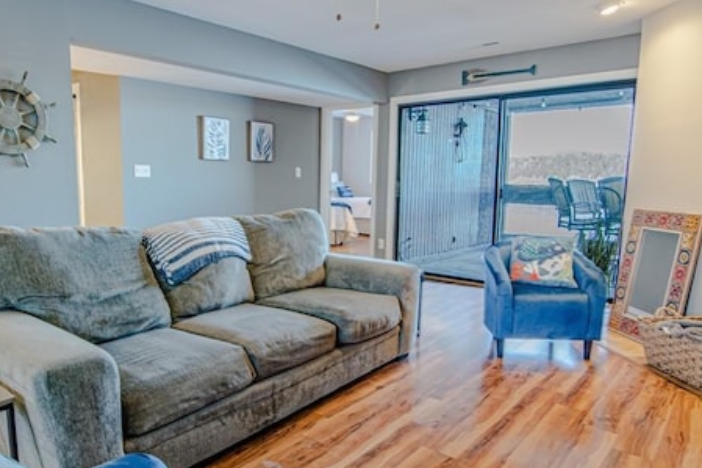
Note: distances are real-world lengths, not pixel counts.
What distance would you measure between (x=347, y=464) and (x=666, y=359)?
2190 mm

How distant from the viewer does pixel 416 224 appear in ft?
20.7

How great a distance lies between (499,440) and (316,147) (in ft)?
17.8

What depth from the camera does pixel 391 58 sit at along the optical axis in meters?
5.31

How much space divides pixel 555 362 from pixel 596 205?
2227 mm

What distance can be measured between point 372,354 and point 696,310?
2.34 m

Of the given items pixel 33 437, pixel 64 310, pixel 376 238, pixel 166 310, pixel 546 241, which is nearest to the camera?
pixel 33 437

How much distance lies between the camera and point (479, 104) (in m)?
5.75

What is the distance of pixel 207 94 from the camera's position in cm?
574

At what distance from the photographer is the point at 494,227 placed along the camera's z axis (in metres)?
5.59

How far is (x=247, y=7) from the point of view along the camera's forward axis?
3624 millimetres

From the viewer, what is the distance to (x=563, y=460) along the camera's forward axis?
2.17 meters

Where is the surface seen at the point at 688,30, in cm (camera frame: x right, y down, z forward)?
(235, -142, 368)

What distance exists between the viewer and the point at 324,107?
6911mm

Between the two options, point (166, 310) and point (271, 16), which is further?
point (271, 16)

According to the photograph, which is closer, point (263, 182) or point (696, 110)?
point (696, 110)

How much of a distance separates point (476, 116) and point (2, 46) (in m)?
4.65

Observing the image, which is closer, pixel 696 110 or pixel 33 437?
pixel 33 437

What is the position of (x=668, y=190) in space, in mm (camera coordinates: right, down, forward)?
(2346, -320, 3864)

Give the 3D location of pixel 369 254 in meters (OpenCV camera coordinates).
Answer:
(0.25, 0.30, 7.15)

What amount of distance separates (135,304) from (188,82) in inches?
145

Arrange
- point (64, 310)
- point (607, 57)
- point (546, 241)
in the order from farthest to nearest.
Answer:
point (607, 57)
point (546, 241)
point (64, 310)

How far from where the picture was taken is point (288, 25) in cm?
410
